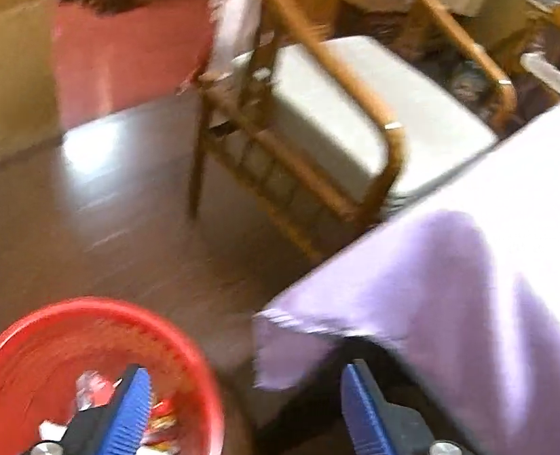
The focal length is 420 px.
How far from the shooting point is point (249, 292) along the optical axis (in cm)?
102.4

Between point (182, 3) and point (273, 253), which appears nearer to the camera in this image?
point (273, 253)

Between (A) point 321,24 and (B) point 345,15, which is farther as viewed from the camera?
(B) point 345,15

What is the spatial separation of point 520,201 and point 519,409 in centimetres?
12.3

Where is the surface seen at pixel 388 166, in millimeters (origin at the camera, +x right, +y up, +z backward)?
(154, 87, -576)

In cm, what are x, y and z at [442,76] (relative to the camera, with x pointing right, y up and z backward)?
(93.8, 87.4, -216.4)

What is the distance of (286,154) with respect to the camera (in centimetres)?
74.9

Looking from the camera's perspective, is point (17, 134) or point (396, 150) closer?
point (396, 150)

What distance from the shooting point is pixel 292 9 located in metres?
0.603

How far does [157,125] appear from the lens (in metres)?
1.443

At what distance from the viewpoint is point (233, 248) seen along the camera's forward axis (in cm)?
110.5

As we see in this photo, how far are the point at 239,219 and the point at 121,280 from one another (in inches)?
14.88

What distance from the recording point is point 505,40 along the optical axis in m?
1.941

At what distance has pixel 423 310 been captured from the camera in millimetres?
223

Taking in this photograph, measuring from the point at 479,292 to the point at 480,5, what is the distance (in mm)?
2400

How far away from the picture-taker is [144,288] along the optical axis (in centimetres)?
96.9

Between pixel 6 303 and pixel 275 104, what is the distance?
2.520 feet

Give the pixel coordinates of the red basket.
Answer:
(92, 407)
